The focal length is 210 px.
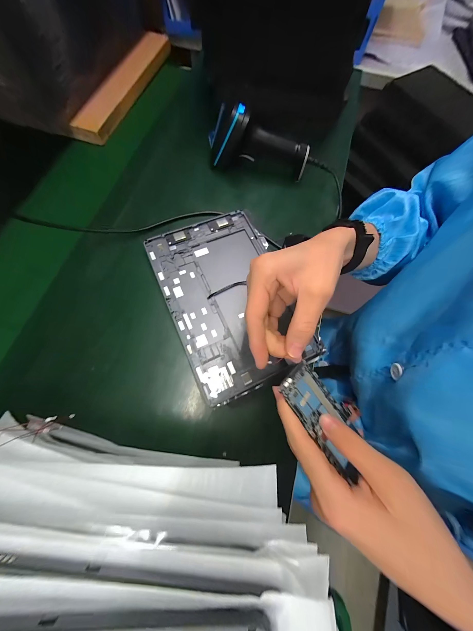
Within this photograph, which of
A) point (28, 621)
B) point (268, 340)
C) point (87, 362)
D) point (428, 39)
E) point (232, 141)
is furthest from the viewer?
point (428, 39)

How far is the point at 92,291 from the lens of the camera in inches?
11.74

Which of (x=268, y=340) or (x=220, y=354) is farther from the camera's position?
(x=220, y=354)

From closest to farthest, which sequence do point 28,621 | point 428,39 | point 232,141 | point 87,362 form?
1. point 28,621
2. point 87,362
3. point 232,141
4. point 428,39

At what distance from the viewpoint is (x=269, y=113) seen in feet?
1.31

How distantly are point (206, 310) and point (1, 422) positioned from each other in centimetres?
23.3

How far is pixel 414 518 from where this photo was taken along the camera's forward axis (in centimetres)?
13.8

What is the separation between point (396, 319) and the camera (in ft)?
0.80

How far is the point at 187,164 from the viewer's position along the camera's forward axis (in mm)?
379

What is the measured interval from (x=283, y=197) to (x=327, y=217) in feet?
0.29

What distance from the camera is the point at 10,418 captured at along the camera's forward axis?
0.668 feet

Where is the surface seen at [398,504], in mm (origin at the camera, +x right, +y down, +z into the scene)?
(112, 131, 142)

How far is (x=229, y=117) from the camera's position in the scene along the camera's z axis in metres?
0.31

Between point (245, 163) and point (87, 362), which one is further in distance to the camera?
point (245, 163)

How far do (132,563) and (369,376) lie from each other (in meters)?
0.29

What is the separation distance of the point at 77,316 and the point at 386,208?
428 mm

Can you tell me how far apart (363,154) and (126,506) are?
760 millimetres

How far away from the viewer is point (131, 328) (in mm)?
293

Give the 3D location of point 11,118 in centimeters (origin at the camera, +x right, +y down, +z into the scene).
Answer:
(-41.4, -36.4, 37.8)

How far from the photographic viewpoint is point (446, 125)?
44.9 cm

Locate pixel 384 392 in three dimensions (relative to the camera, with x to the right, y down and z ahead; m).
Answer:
(0.181, 0.094, 0.252)

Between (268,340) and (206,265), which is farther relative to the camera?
(206,265)
